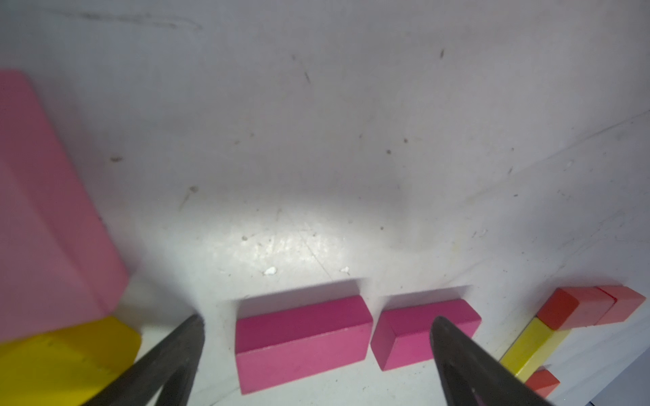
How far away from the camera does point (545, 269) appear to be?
0.527 ft

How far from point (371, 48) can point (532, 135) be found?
8.7cm

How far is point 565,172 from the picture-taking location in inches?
4.70

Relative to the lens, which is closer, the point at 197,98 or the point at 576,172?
the point at 197,98

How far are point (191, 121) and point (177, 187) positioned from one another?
20 mm

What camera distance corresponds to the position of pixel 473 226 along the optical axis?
0.12m

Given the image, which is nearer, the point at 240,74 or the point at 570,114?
the point at 240,74

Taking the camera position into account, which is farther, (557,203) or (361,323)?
(557,203)

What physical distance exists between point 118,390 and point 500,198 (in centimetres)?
16.1

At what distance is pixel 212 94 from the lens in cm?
6.2

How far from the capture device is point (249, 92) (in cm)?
6.5

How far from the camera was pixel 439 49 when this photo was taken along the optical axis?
0.07 meters

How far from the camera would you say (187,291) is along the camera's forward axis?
0.285 feet

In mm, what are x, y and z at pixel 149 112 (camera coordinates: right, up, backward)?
(-45, 22, -60)

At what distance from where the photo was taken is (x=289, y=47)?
6.3cm

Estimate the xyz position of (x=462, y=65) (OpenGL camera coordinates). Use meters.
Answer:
(0.049, 0.043, -0.079)

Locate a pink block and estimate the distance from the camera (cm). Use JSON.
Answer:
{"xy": [52, 210], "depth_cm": 5.2}
